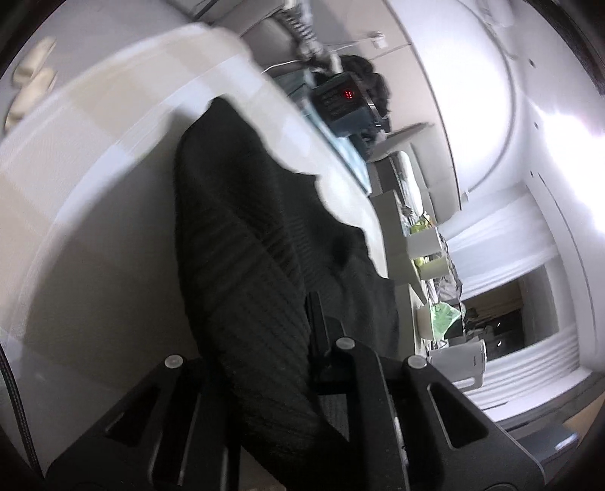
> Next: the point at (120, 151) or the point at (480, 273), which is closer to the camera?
The point at (120, 151)
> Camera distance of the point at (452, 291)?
203.5 cm
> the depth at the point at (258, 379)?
6.3 cm
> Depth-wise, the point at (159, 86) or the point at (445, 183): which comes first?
The point at (159, 86)
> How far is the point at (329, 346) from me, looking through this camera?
8.1 cm
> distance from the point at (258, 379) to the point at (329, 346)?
3.0 cm
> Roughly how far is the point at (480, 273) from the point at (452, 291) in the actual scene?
146.6 cm
